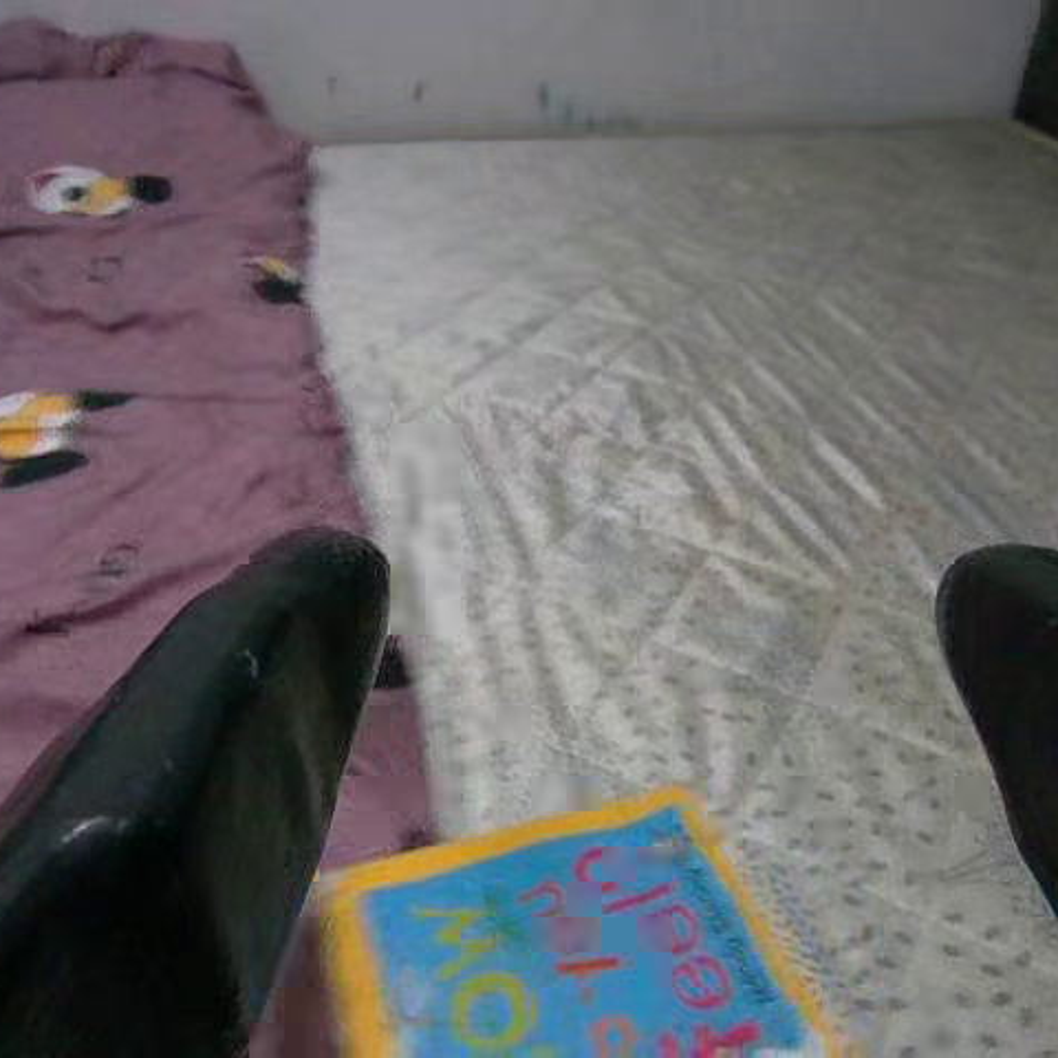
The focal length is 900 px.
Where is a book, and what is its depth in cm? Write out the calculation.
Pixel: (598, 931)
Endpoints: (325, 931), (764, 922)
Span in the image = sqrt((764 - 325)^2 + (931 - 922)^2) = 439 px
Real span: about 18.8 cm
Depth = focal length * real span / span in the image = 900 * 18.8 / 439 = 38.5 cm
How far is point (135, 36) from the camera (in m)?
1.122
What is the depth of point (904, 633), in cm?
55.6
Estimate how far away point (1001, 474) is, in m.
0.701
